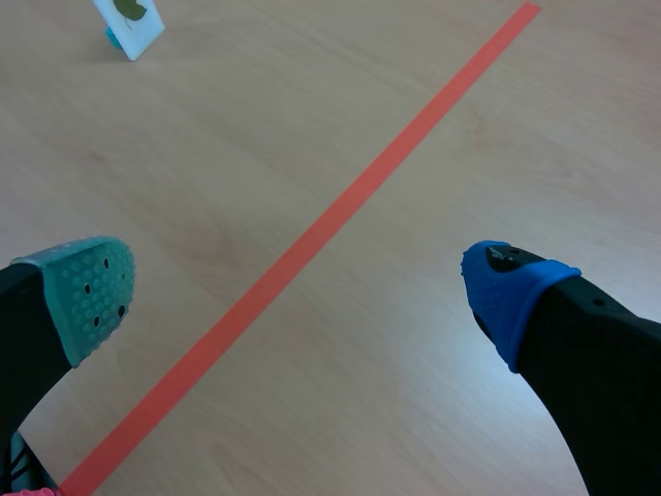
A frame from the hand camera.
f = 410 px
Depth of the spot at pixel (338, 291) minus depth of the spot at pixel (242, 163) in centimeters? -6.2
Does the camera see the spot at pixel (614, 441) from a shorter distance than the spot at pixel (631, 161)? yes
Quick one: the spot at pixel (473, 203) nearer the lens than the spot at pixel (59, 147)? yes
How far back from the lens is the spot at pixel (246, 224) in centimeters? 33.1
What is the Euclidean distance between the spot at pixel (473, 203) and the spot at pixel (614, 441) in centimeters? 27.7
